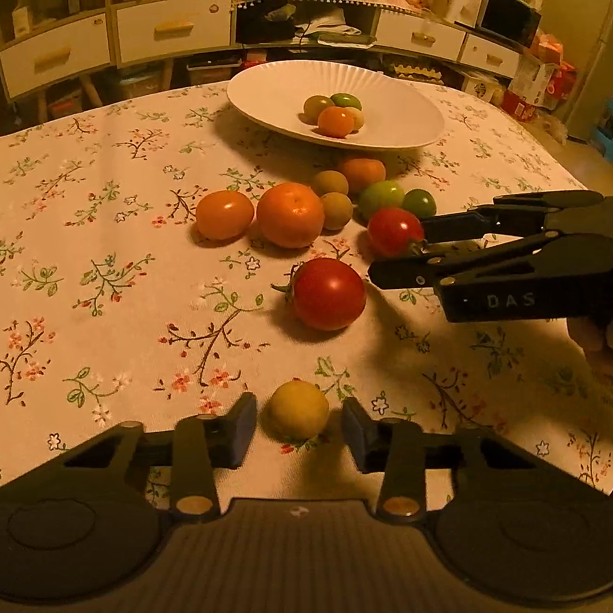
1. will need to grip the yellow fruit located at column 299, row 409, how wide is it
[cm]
2.3 centimeters
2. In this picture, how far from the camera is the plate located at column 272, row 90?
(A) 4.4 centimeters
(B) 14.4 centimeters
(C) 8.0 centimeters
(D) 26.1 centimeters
(D)
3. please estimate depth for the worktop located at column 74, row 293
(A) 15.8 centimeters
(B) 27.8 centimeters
(A)
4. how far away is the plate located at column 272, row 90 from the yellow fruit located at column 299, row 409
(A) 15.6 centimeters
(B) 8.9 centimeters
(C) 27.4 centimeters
(C)
